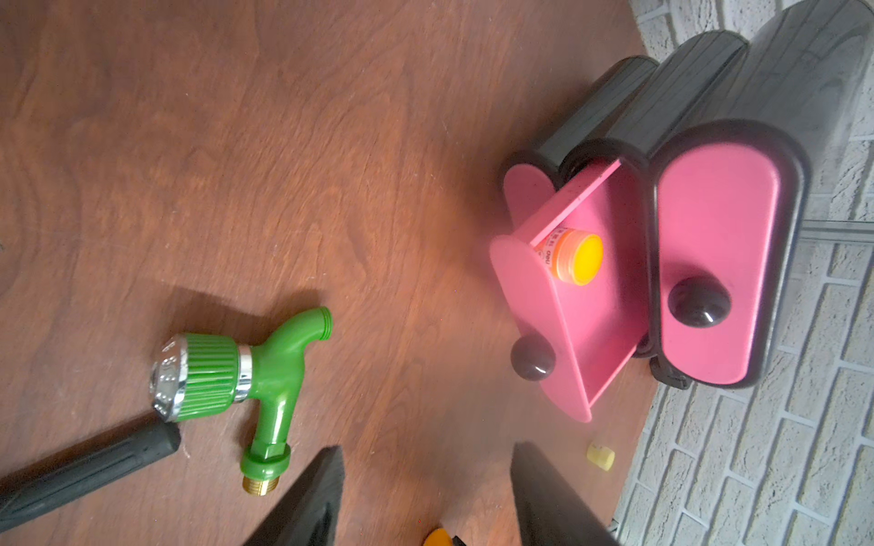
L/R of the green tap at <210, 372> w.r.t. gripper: Left
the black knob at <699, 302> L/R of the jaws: Right
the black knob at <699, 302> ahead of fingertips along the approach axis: 10 cm
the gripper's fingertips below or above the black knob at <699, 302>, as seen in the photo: Below
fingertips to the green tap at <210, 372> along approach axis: 5 cm
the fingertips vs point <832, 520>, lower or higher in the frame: Higher
